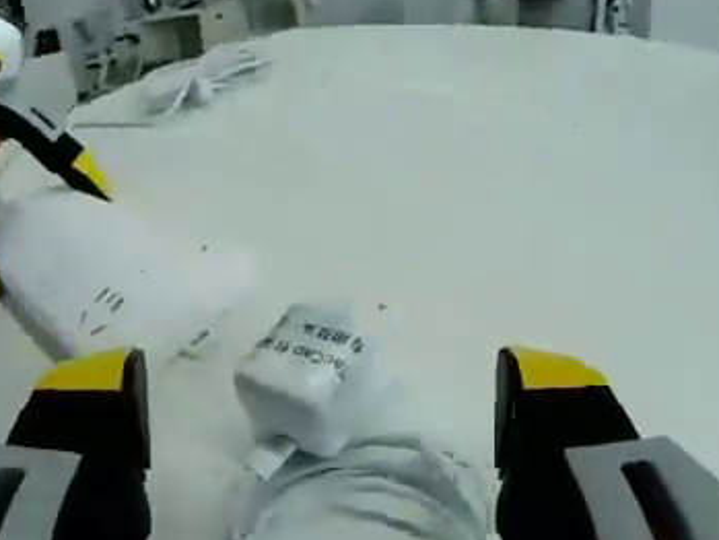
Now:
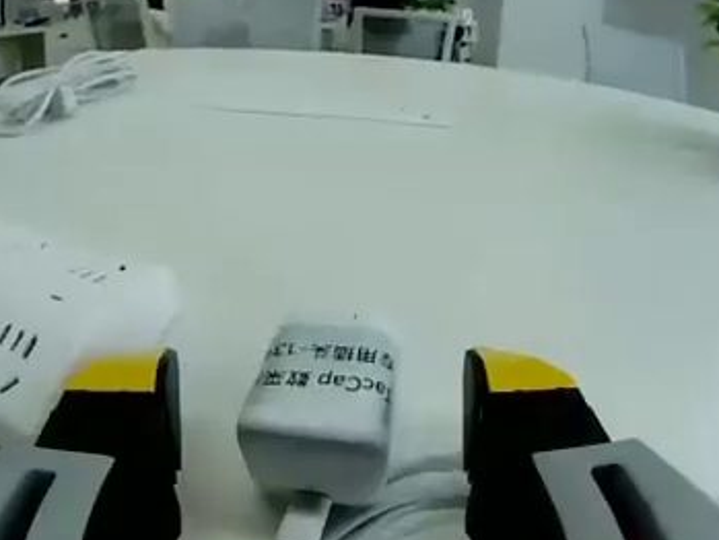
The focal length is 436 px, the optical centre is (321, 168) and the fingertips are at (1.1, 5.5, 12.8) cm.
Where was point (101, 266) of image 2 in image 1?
[190, 247]
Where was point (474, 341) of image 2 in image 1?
[521, 339]
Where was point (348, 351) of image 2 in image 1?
[327, 332]
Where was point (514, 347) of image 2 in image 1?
[555, 346]
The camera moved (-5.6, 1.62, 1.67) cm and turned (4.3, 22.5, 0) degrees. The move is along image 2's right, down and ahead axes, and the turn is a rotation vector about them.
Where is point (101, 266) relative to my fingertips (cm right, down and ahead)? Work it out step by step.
Same point in image 1: (190, 247)
Lens distortion: too large to triangulate
Depth: about 14.7 cm
Right of the camera: about -8.3 cm
Down from the camera: about 3.7 cm
From the fingertips = (right, down, depth) - fingertips = (-8.3, 3.7, 14.7) - (1.1, 5.5, 12.8) = (-9.4, -1.8, 1.9) cm
Between the fingers? no
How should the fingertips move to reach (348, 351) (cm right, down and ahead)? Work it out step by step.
Same point in image 1: (327, 332)
Lens distortion: small
Without the rotation = (327, 332) rotated by (-4.3, -22.5, 0) degrees = (144, 385)
Disparity in x = 144 - 348 = -204 px
Pixels from centre = 144 - 321 = -177 px
Depth = (focal length * move right - pixels from centre * move ahead) / disparity = (436 * (-5.6) - (-177) * 1.67) / (-204) = (-2441.6 - (-295.59)) / (-204) = -2146.01 / (-204) = 10.5 cm
Right of the camera: about 0.7 cm
Down from the camera: about 4.7 cm
From the fingertips = (right, down, depth) - fingertips = (0.7, 4.7, 10.5) - (1.1, 5.5, 12.8) = (-0.4, -0.8, -2.3) cm
Between the fingers? yes
